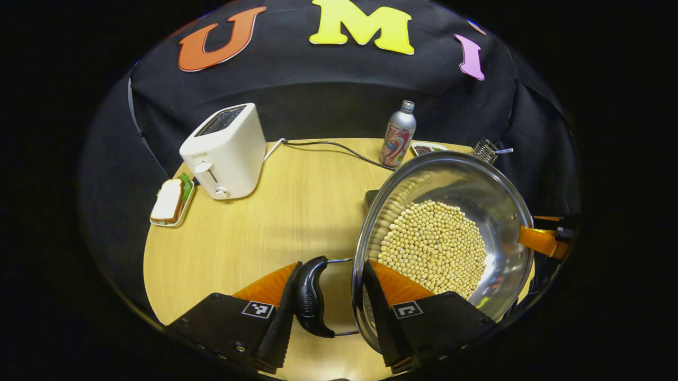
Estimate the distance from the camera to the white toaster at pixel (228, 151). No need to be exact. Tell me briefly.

Close to 24 centimetres.

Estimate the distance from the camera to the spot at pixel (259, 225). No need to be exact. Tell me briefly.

Close to 29 centimetres.

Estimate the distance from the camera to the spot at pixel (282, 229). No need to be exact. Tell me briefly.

Close to 29 centimetres.

